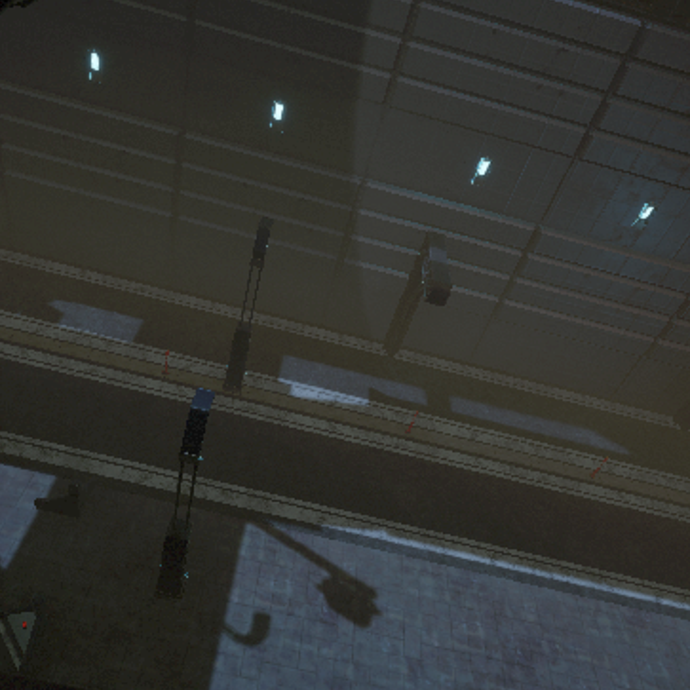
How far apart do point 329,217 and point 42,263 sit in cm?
1088

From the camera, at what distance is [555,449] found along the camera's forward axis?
71.2ft

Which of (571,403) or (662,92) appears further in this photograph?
(571,403)

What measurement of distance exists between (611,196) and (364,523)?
42.6 feet

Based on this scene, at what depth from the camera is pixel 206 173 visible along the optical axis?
20.4m

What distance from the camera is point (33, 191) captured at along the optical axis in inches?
827

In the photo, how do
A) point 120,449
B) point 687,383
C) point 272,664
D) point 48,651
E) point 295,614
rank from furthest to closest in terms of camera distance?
point 687,383, point 120,449, point 295,614, point 272,664, point 48,651

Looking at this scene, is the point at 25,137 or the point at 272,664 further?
the point at 25,137

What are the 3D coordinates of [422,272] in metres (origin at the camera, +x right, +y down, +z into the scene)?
(2.43, -2.21, 20.08)

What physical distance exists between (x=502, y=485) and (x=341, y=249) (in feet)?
31.7

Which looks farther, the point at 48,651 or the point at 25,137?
the point at 25,137

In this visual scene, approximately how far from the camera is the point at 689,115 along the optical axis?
18864 mm

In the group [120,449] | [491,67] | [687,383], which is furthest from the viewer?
[687,383]

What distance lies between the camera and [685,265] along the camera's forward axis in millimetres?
21855

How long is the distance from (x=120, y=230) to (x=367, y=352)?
33.1ft

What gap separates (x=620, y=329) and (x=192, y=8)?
1778 cm

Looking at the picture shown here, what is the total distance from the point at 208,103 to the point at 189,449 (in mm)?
12726

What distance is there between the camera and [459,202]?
21.0 meters

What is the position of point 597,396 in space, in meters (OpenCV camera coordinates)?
(10.07, 2.20, 25.12)

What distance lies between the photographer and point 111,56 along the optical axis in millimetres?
18695

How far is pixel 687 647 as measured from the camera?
1638cm

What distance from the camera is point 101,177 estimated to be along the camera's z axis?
67.7 ft

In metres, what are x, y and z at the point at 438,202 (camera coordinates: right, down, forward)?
(2.96, -4.53, 20.68)
